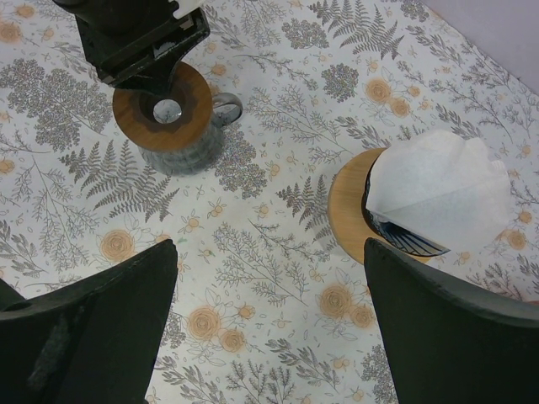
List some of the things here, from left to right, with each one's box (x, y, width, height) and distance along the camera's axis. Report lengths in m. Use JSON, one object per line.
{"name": "glass mug", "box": [139, 93, 104, 83], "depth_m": 0.411}
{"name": "round wooden coaster", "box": [328, 148, 59, 116], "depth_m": 0.305}
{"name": "white paper coffee filter", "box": [366, 130, 144, 121], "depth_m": 0.262}

